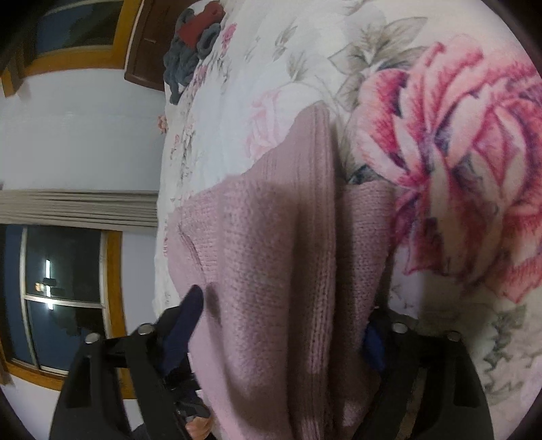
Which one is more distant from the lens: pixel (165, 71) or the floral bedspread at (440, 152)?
pixel (165, 71)
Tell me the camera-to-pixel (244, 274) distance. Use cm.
7 cm
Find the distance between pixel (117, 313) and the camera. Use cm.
124 cm
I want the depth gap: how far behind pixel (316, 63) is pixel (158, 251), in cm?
82 cm
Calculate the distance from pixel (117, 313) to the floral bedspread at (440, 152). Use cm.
189 cm
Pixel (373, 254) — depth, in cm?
7 cm
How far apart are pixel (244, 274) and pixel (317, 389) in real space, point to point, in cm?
6 cm
